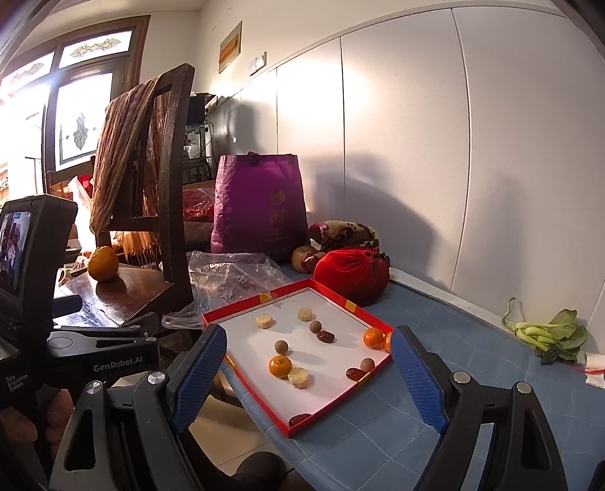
1. Guess how far the spot at pixel (169, 117) is from the lens.
(A) 28.1 centimeters (B) 41.2 centimeters
B
2. Using depth, how far is the spot at pixel (194, 163) from the spot at pixel (169, 117)?
(A) 175.8 centimeters (B) 69.2 centimeters (C) 43.4 centimeters (D) 110.3 centimeters
D
3. Which is further off, the spot at pixel (208, 150) or the spot at pixel (121, 160)?
(A) the spot at pixel (208, 150) (B) the spot at pixel (121, 160)
A
